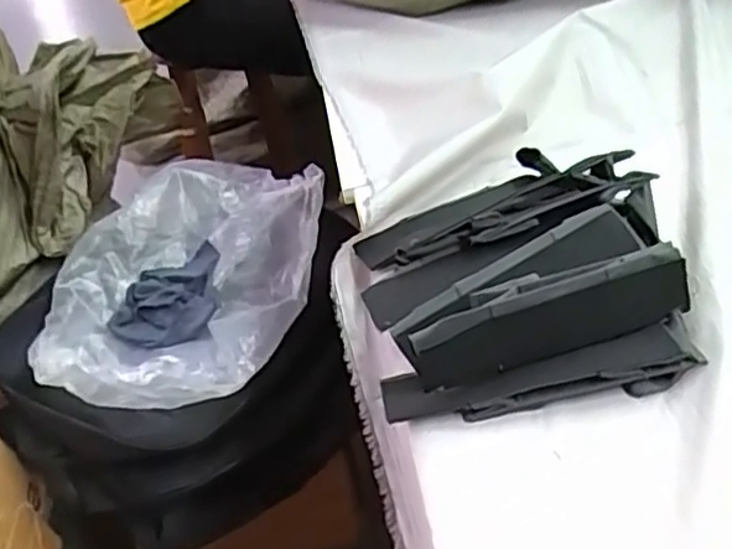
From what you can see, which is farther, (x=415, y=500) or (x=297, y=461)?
(x=297, y=461)

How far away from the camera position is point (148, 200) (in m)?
1.08

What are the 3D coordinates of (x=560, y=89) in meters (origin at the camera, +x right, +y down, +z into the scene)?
(0.199, -0.189, 0.749)

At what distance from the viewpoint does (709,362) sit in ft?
1.44

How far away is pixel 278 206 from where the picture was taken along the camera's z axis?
1.00 m

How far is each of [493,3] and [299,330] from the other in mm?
532

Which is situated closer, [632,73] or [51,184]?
[632,73]

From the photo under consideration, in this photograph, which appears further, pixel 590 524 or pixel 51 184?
pixel 51 184

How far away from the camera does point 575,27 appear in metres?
0.81

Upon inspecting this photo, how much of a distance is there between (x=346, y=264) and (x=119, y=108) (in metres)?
0.76

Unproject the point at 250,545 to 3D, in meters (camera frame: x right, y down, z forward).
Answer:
(-0.169, 0.399, 1.103)

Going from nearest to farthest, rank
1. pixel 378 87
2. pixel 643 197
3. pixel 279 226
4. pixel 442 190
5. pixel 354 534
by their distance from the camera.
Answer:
pixel 643 197 → pixel 442 190 → pixel 378 87 → pixel 279 226 → pixel 354 534

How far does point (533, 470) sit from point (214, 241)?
0.73m

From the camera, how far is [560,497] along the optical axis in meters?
0.40

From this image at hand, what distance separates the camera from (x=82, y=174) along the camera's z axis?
1.20m

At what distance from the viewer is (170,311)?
1.00 meters

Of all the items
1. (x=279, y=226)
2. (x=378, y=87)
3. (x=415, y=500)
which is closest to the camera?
(x=415, y=500)

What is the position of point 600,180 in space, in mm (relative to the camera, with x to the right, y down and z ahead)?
(170, -68, 530)

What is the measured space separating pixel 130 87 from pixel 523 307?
93.1 cm

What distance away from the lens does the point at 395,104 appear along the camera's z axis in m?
0.82

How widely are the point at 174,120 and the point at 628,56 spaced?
2.674 ft

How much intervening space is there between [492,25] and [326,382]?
21.32 inches

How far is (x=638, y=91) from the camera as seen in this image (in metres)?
0.74
